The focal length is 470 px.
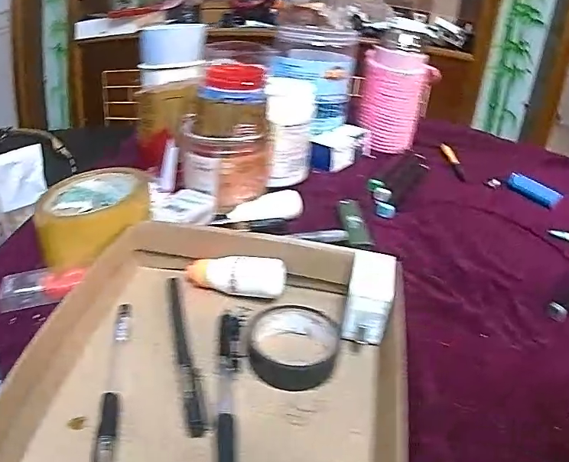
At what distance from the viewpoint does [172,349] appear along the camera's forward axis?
0.291 metres

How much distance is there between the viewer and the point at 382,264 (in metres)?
0.307

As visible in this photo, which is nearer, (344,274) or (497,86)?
(344,274)

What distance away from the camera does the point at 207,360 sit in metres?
0.282

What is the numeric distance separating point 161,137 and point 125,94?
3.576ft

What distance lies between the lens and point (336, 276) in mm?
340

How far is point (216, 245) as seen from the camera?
1.152ft

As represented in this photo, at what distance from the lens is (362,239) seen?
1.338 feet

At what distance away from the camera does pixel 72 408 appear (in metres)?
0.247

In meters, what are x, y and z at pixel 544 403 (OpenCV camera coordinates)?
(0.169, 0.108, 0.257)

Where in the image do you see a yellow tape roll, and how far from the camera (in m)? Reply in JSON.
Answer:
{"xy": [91, 213], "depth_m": 0.353}

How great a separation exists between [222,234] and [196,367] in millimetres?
108

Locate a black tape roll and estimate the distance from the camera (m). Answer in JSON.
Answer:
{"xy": [291, 347], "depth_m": 0.294}

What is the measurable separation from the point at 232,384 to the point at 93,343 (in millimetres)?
106

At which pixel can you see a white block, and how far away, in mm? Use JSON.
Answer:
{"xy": [370, 297], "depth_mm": 282}

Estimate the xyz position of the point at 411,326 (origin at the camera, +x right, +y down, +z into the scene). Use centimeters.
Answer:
(8.9, 6.7, 31.9)

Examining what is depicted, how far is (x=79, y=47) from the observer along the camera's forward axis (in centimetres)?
135.9

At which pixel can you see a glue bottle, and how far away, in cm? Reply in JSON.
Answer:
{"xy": [241, 275], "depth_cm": 32.8}

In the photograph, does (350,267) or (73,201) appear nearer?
(350,267)

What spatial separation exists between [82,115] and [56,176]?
43.2cm

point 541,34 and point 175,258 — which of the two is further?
point 541,34
